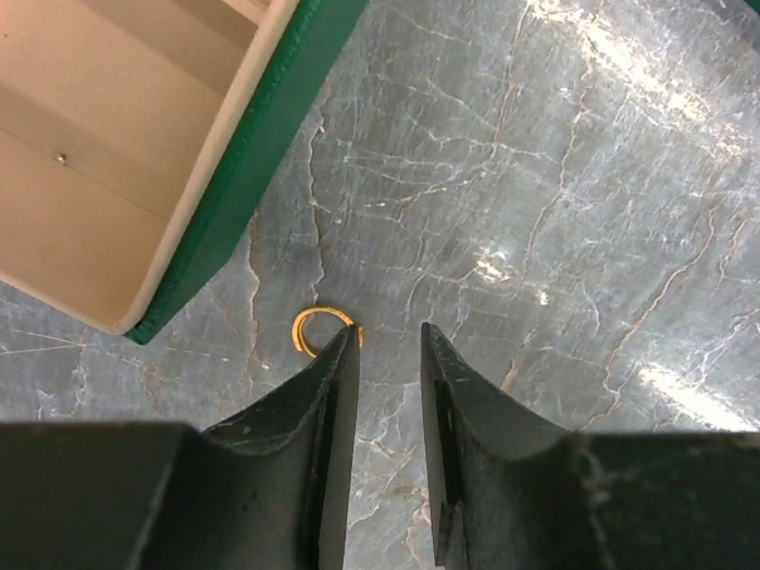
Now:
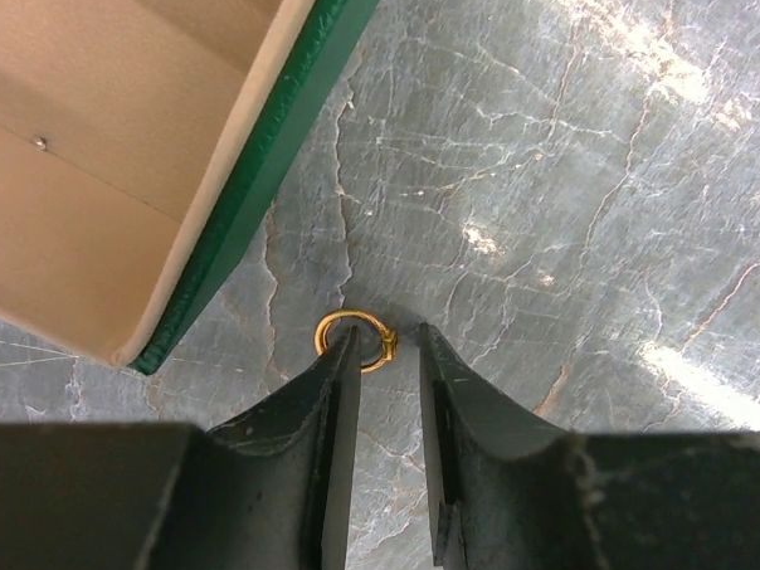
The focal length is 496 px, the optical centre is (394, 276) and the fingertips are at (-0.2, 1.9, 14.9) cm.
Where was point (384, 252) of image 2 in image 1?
[352, 255]
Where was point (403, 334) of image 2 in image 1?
[370, 329]
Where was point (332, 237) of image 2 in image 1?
[307, 241]
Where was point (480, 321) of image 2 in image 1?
[437, 318]
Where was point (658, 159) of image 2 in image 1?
[587, 177]
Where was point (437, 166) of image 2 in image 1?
[396, 182]
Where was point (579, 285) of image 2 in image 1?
[524, 287]
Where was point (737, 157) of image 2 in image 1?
[656, 177]
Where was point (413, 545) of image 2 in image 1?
[383, 528]
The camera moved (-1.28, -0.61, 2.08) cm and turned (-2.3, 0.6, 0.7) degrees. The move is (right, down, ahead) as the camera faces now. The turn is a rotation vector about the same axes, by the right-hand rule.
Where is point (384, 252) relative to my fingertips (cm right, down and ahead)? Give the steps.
In image 1: (352, 255)
Lens distortion: small
With the camera's turn undone = (352, 255) rotated by (2.3, -0.6, -0.7) degrees = (346, 236)
Disparity in x = 346 - 384 = -38 px
Pixels from centre = 346 - 394 = -48 px
Depth = (focal length * move right - pixels from centre * move ahead) / disparity = (496 * (-1.28) - (-48) * 2.08) / (-38) = (-634.88 - (-99.84)) / (-38) = -535.04 / (-38) = 14.1 cm
Right of the camera = (x - centre x) * depth / focal length = (384 - 394) * 14.1 / 496 = -0.3 cm
Down from the camera = (y - centre y) * depth / focal length = (252 - 276) * 14.1 / 496 = -0.7 cm
Offset = (right, down, depth) - fingertips = (-0.3, -0.7, 14.1) - (-0.2, 1.9, 14.9) = (-0.1, -2.6, -0.8) cm
Between the fingers? no
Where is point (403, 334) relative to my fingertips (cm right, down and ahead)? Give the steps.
In image 1: (370, 329)
Lens distortion: small
With the camera's turn undone = (370, 329) rotated by (2.3, -0.6, -0.7) degrees = (365, 309)
Disparity in x = 365 - 403 = -38 px
Pixels from centre = 365 - 394 = -29 px
Depth = (focal length * move right - pixels from centre * move ahead) / disparity = (496 * (-1.28) - (-29) * 2.08) / (-38) = (-634.88 - (-60.32)) / (-38) = -574.56 / (-38) = 15.1 cm
Right of the camera = (x - centre x) * depth / focal length = (403 - 394) * 15.1 / 496 = 0.3 cm
Down from the camera = (y - centre y) * depth / focal length = (334 - 276) * 15.1 / 496 = 1.8 cm
Offset = (right, down, depth) - fingertips = (0.3, 1.8, 15.1) - (-0.2, 1.9, 14.9) = (0.5, -0.1, 0.2) cm
Between the fingers? yes
